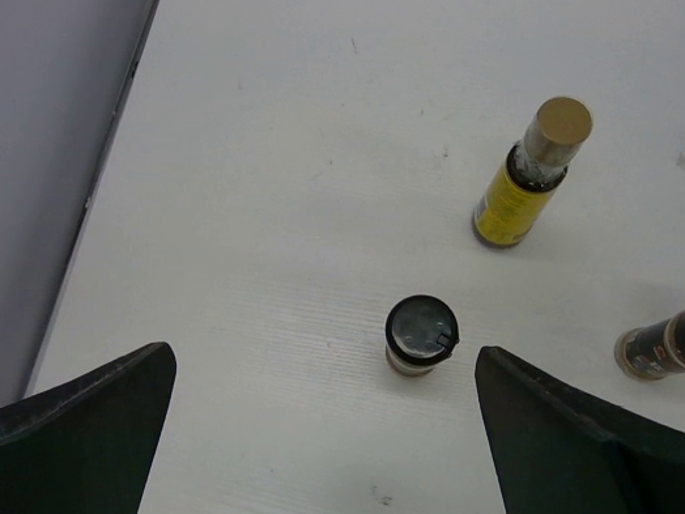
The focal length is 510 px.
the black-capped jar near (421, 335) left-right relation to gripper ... Right.
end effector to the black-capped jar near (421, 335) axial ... 0.081 meters.
